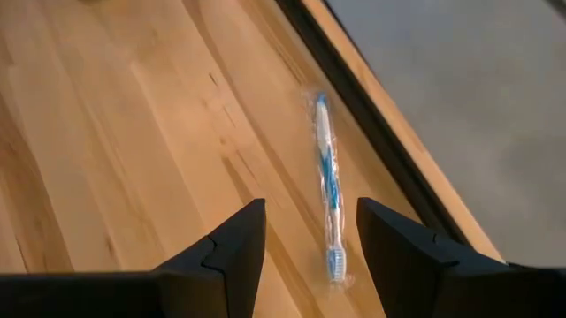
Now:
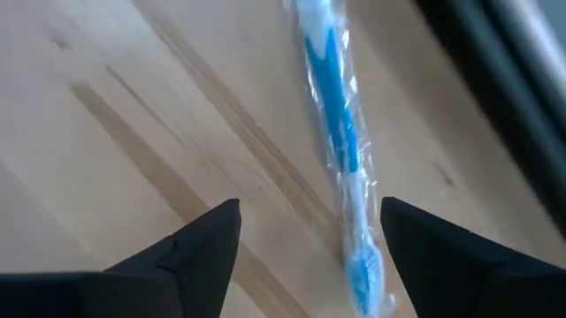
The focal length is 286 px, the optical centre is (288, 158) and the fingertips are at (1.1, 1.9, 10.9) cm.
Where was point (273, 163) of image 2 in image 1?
[297, 199]
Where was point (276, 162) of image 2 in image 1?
[298, 198]
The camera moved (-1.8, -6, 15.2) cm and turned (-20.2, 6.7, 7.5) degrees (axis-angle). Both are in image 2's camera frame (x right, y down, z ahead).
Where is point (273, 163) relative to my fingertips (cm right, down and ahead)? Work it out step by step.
In image 1: (297, 199)
Lens distortion: small
Corrected for the turn = (297, 199) rotated by (20.2, -6.7, -7.5) degrees = (262, 98)
Disparity in y = 98 - 163 = -65 px
Pixels from centre = 98 - 158 = -60 px
Depth = (focal length * move down - pixels from centre * move ahead) / disparity = (286 * (-6) - (-60) * 15.2) / (-65) = (-1716 - (-912)) / (-65) = -804 / (-65) = 12.4 cm
Right of the camera = (x - centre x) * depth / focal length = (273 - 288) * 12.4 / 286 = -0.7 cm
Down from the camera = (y - centre y) * depth / focal length = (163 - 158) * 12.4 / 286 = 0.2 cm
Offset = (right, down, depth) - fingertips = (-0.7, 0.2, 12.4) - (1.1, 1.9, 10.9) = (-1.8, -1.7, 1.5) cm
Is that point where the fingertips would close? no
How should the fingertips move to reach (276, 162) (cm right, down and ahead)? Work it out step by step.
In image 1: (298, 198)
Lens distortion: small
Corrected for the turn = (298, 198) rotated by (20.2, -6.7, -7.5) degrees = (263, 97)
Disparity in y = 97 - 162 = -65 px
Pixels from centre = 97 - 158 = -61 px
Depth = (focal length * move down - pixels from centre * move ahead) / disparity = (286 * (-6) - (-61) * 15.2) / (-65) = (-1716 - (-927.2)) / (-65) = -788.8 / (-65) = 12.1 cm
Right of the camera = (x - centre x) * depth / focal length = (276 - 288) * 12.1 / 286 = -0.5 cm
Down from the camera = (y - centre y) * depth / focal length = (162 - 158) * 12.1 / 286 = 0.2 cm
Offset = (right, down, depth) - fingertips = (-0.5, 0.2, 12.1) - (1.1, 1.9, 10.9) = (-1.6, -1.7, 1.2) cm
Is that point where the fingertips would close? no
